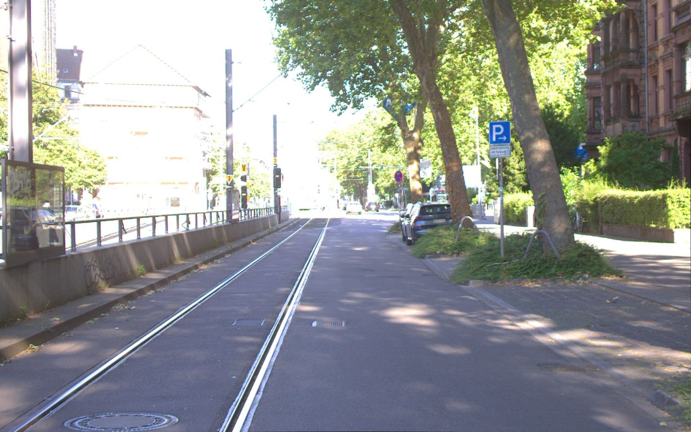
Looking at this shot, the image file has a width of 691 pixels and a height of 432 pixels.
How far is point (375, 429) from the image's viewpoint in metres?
8.25

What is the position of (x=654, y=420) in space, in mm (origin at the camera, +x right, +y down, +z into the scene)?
(2222, 1479, 8790)

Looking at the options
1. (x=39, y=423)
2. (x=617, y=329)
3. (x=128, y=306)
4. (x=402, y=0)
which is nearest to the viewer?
(x=39, y=423)

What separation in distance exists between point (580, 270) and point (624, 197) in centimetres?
2217

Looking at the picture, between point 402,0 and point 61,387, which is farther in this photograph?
point 402,0

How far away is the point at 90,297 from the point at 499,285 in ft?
25.0

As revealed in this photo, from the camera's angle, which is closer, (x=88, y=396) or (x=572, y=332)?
(x=88, y=396)

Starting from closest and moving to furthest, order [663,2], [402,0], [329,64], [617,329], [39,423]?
1. [39,423]
2. [617,329]
3. [402,0]
4. [329,64]
5. [663,2]

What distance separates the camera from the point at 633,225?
42.6 m

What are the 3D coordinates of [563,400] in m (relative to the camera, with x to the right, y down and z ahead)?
(1.71, 1.46, 9.57)

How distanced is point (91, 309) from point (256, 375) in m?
5.57

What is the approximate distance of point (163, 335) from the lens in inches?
562

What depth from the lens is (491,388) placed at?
10090mm

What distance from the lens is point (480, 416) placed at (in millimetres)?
8837

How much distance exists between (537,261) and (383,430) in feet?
47.1

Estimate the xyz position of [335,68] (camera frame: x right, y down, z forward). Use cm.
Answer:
(-38, -708, 6167)

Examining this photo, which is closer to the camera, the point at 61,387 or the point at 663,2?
the point at 61,387

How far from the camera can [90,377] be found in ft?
35.1

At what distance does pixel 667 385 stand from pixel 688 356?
64.7 inches

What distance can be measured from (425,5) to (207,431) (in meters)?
32.7

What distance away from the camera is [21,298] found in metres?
14.0

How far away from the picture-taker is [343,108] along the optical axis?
62.9m

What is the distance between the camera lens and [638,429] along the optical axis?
847cm
